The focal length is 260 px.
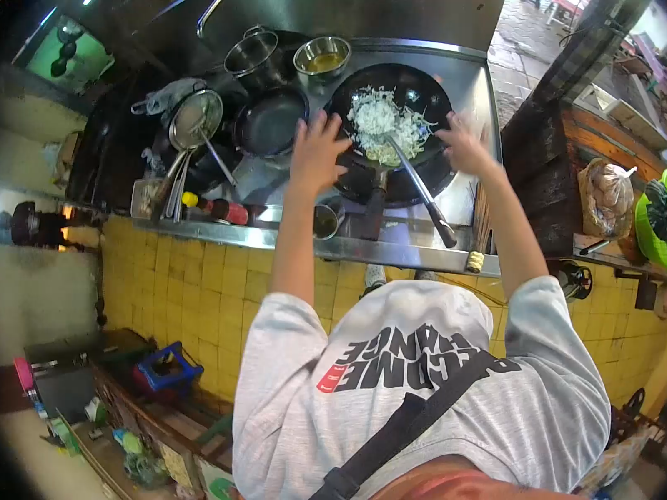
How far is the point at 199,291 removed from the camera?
5.279 ft

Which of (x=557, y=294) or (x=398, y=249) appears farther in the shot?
(x=398, y=249)

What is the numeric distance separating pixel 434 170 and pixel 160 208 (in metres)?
0.91

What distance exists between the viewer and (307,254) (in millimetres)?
396

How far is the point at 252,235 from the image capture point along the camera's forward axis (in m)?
0.84

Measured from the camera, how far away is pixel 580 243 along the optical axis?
47.3 cm

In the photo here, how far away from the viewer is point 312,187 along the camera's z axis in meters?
0.38

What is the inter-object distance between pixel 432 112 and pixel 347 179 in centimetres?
32.4

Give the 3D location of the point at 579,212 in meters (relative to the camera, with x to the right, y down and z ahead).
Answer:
(0.696, -0.104, 0.467)

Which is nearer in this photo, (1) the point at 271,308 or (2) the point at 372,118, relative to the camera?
(1) the point at 271,308

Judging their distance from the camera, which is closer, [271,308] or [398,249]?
[271,308]

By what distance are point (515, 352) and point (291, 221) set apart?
38.4 cm

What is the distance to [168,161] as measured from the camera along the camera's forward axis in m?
0.81

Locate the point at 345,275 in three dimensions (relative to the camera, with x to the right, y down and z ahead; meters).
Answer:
(0.064, 0.139, 1.416)

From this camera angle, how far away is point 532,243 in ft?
1.01

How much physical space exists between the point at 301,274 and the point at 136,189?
3.381 feet

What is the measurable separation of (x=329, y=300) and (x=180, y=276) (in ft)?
3.82

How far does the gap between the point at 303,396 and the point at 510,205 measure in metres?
0.39

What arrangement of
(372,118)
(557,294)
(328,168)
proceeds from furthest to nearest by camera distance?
(372,118) → (328,168) → (557,294)

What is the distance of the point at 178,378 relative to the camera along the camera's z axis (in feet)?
4.42

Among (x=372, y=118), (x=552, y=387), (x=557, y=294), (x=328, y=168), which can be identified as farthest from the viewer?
(x=372, y=118)

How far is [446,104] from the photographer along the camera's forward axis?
58.2cm

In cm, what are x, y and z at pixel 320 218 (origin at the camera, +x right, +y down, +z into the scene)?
(-3.9, -9.2, 75.2)
